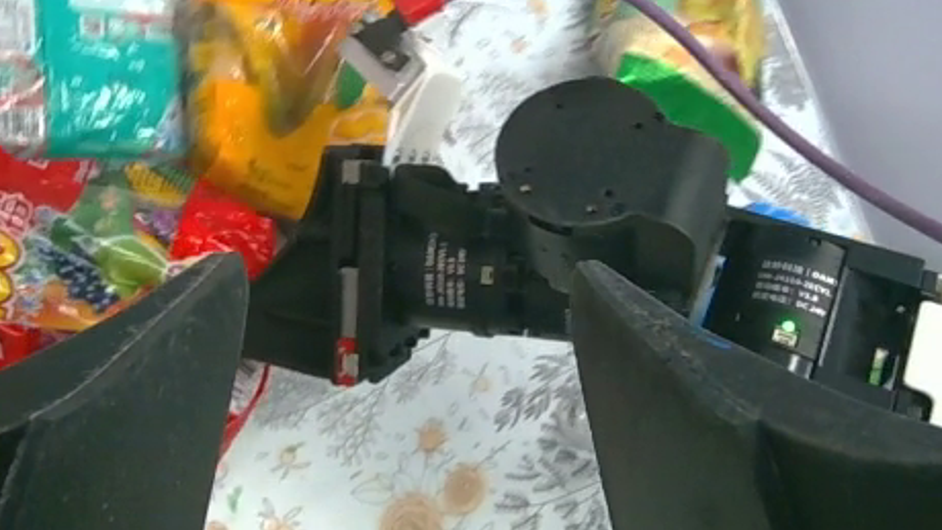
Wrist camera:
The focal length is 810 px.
TCP lateral offset to the small orange packet:
left: 3 inches
remaining stroke from the fingertips to the cloth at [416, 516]:
3 inches
the red bag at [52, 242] left or right of hand:
left
gripper advance to level with the red bag:
5 inches
